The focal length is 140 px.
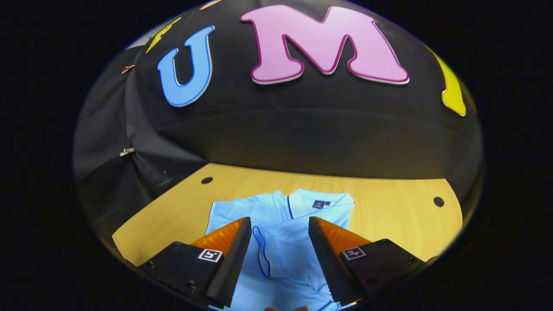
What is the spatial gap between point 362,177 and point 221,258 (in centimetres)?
42.0

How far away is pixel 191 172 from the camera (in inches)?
23.31

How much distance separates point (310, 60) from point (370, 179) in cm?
38.2

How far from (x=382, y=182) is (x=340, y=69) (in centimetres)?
35.0

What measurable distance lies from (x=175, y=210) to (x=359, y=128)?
1.817ft

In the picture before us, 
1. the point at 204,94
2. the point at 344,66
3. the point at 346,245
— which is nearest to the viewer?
the point at 346,245

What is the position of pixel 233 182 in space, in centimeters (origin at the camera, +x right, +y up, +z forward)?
(-13.9, -8.7, 42.8)

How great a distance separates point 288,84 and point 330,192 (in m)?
0.309

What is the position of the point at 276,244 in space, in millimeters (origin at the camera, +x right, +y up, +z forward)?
(-1, -176, 208)

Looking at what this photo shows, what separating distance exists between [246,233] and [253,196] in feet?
0.780

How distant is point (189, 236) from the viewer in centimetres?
21.7

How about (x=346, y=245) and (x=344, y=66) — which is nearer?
(x=346, y=245)

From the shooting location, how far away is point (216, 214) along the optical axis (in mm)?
303

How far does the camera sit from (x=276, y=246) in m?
0.203

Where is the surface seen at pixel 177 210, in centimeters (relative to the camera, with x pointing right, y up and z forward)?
(-29.2, -17.1, 30.1)

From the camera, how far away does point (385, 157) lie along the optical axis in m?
0.288

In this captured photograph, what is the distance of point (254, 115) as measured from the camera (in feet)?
1.115

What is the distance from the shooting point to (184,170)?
0.584 meters

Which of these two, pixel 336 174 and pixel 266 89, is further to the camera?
pixel 336 174

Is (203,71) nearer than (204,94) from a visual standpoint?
Yes

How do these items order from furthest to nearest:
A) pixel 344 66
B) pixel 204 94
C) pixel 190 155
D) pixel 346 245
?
1. pixel 190 155
2. pixel 204 94
3. pixel 344 66
4. pixel 346 245

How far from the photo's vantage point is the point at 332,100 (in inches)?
10.05

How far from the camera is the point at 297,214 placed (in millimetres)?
279
